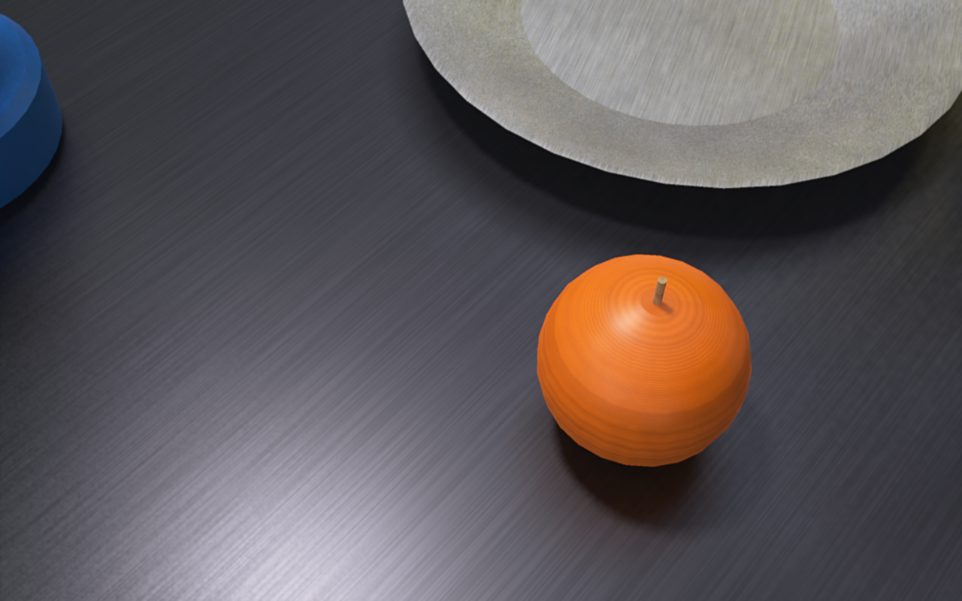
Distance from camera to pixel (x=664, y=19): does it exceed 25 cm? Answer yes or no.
yes
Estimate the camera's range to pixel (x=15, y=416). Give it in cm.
roughly 35.4 cm
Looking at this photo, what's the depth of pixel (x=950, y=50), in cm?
roughly 43.8 cm
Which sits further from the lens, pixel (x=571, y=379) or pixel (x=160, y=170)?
pixel (x=160, y=170)
